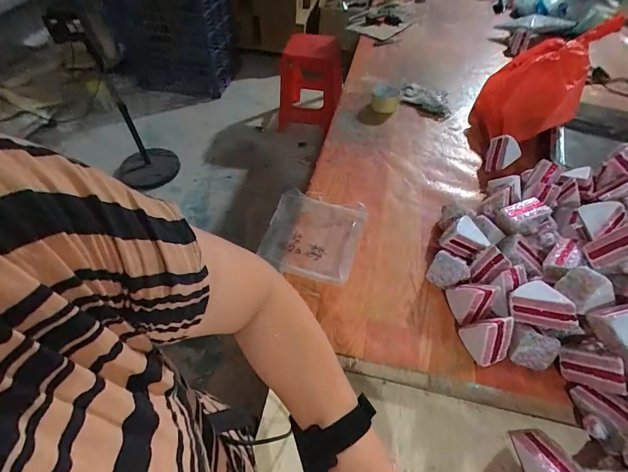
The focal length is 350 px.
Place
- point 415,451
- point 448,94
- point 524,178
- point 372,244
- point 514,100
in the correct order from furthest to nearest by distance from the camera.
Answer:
point 448,94, point 514,100, point 524,178, point 372,244, point 415,451

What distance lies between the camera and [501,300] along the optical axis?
56.8 cm

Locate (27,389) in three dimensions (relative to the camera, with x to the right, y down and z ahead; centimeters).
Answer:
(-11.3, 6.1, 13.6)

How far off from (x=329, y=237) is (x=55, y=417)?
1.943 feet

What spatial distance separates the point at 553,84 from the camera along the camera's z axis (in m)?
0.799

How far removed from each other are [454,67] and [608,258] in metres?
0.810

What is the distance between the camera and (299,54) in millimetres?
1959

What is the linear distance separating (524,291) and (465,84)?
76.8 cm

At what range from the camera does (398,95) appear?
0.981 m

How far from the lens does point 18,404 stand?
13.3cm

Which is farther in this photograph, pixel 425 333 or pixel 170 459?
pixel 425 333

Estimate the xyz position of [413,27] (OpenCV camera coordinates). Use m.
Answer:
(0.354, -0.740, 1.227)

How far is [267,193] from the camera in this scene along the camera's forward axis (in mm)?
2108

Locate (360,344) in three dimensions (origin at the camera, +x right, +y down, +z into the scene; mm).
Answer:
(78, 181, 575)

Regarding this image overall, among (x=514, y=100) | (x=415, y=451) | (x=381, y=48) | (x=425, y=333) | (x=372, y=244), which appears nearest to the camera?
(x=415, y=451)

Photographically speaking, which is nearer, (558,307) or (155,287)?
(155,287)

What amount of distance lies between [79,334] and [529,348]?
0.588 meters

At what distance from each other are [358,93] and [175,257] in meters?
0.936

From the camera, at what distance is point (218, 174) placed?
2.049 meters

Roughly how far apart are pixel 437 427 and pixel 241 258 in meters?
0.417

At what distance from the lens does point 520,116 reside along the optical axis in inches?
32.93

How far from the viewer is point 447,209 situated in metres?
0.706

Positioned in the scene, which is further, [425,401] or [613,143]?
[613,143]
